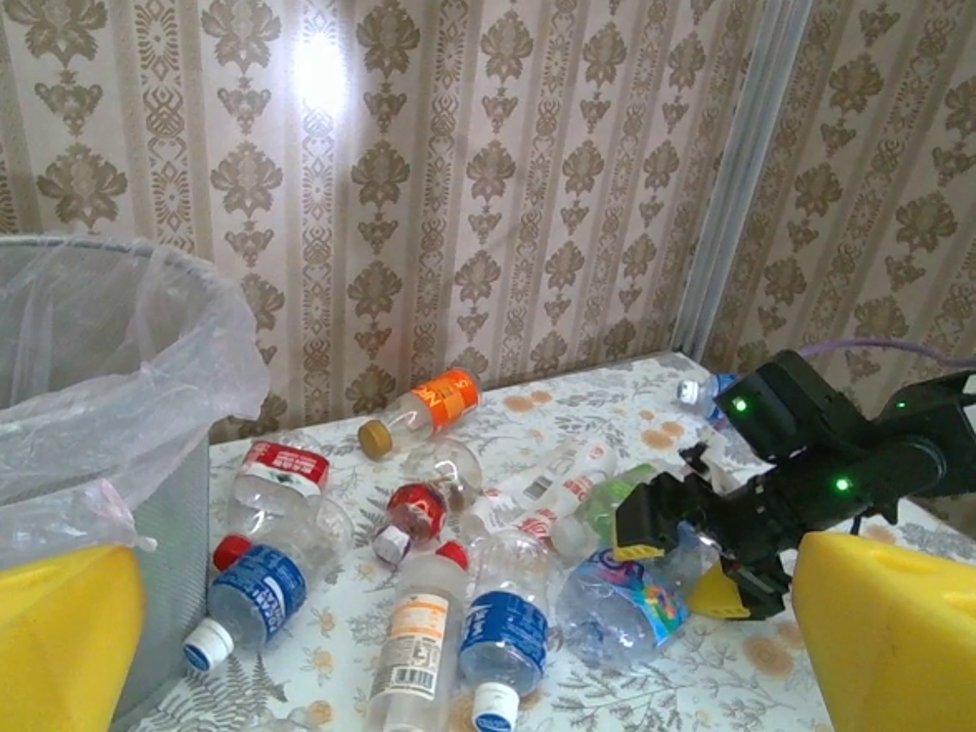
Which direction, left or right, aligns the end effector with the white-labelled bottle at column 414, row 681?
Hmm, left.
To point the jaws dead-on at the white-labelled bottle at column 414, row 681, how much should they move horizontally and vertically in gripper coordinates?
It's 2.7 cm left and 32.9 cm down in the gripper's frame.
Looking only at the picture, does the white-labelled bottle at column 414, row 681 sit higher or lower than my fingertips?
In the picture, the white-labelled bottle at column 414, row 681 appears lower than the fingertips.
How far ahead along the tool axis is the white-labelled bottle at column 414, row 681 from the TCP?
Around 22.0 cm forward.
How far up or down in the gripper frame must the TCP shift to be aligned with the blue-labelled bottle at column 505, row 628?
The up/down move of the end effector in its own frame that lines it up with the blue-labelled bottle at column 505, row 628 is 32.7 cm down.
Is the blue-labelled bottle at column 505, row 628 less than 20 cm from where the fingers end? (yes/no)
no
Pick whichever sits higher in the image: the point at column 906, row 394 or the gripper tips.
The point at column 906, row 394 is higher in the image.
